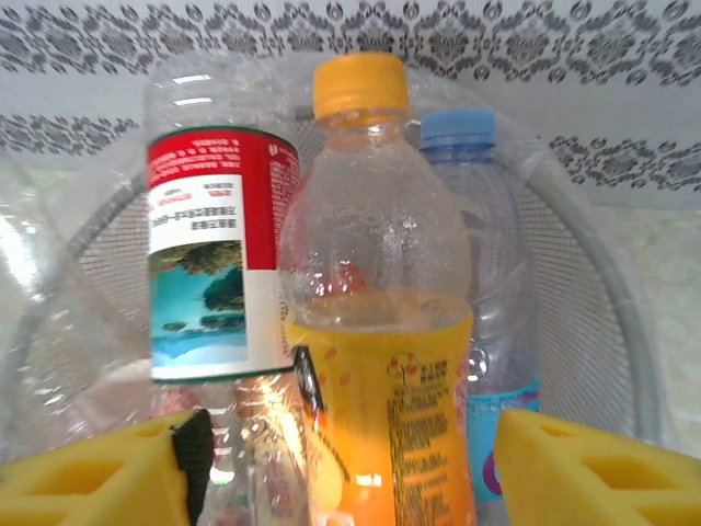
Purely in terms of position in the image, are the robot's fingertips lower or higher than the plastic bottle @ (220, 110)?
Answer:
lower
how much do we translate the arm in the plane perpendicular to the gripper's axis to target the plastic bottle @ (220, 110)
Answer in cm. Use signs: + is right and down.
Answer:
-5.1, -5.5
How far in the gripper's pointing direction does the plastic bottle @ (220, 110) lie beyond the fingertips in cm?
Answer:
10.9
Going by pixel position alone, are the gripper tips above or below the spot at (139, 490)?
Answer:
above
